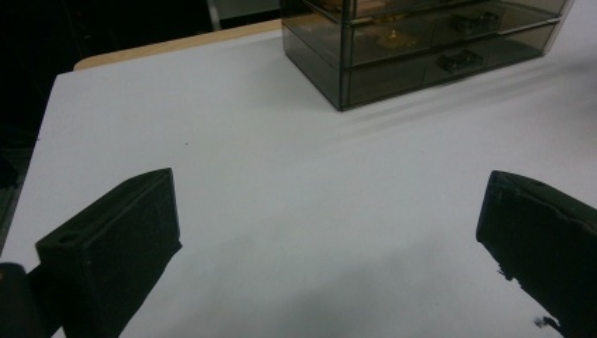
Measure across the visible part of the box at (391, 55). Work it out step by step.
Actual size ≈ 25.4 cm
Edge pixels: (286, 55), (541, 55)
Size in pixels = 541 - 286 = 255 px
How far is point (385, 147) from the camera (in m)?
0.218
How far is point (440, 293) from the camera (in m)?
0.142
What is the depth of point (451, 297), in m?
0.140
